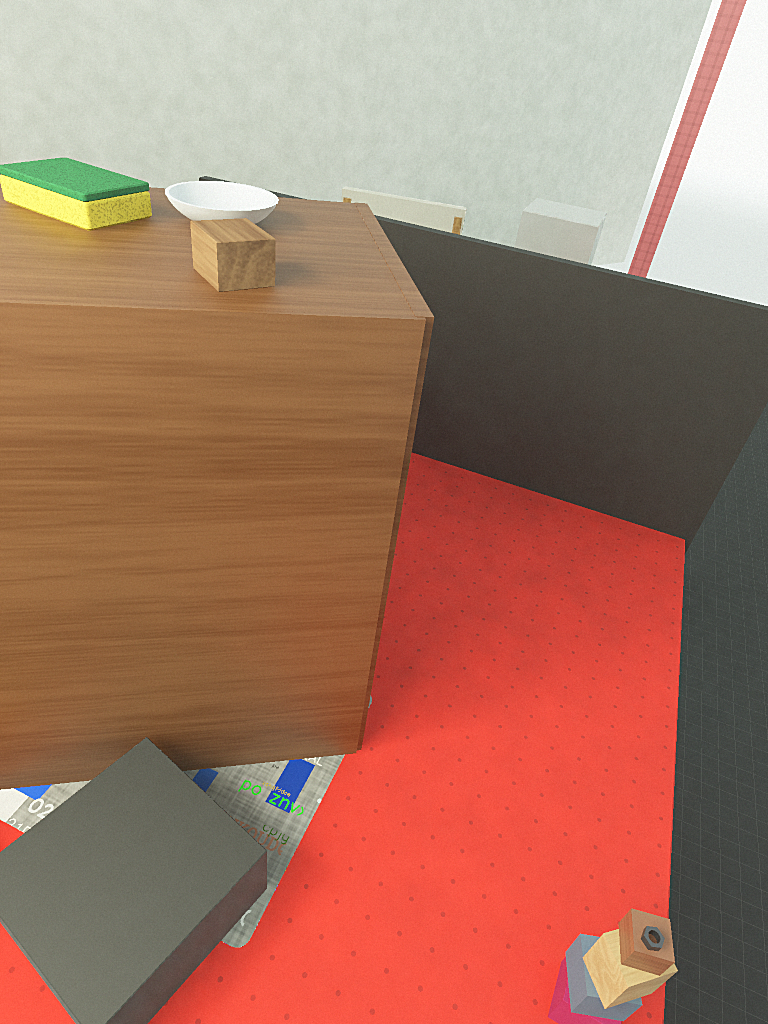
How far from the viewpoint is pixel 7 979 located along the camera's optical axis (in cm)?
53.4

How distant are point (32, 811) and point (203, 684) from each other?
22.6 cm

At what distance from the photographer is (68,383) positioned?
399mm

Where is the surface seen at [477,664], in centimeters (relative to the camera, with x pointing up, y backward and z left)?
(-19.9, -84.7, -12.2)

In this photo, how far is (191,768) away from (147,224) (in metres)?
0.53

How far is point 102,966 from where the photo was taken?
0.48 meters

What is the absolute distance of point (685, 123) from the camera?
6.898 feet

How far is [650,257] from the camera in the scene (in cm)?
235.1

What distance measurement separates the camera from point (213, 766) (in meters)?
0.69

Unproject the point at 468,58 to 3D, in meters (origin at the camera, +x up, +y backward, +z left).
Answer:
(2.305, -3.294, -0.429)

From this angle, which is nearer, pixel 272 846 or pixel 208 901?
pixel 208 901

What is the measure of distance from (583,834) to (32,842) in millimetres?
529

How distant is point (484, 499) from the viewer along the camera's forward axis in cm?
113.6

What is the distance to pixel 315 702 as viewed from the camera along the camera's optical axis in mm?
653

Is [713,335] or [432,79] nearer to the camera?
[713,335]

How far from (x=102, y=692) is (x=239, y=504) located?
24.8cm

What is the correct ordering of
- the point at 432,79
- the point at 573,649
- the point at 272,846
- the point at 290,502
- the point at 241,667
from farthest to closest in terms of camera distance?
the point at 432,79, the point at 573,649, the point at 272,846, the point at 241,667, the point at 290,502
